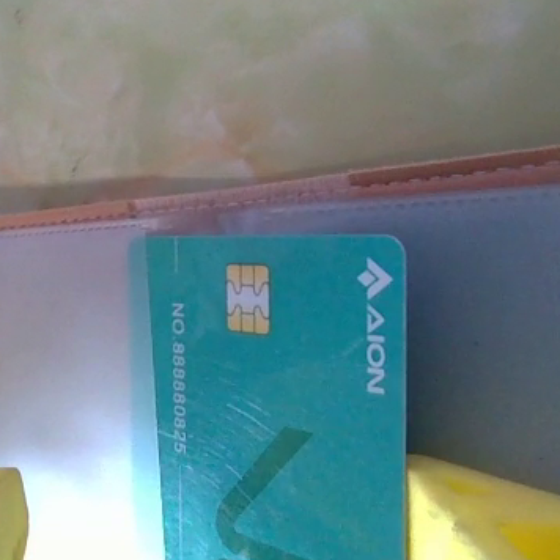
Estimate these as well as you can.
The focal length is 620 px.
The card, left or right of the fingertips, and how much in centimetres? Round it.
right: 1
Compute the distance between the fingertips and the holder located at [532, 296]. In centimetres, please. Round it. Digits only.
6
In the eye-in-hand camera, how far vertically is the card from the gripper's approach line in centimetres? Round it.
up: 1
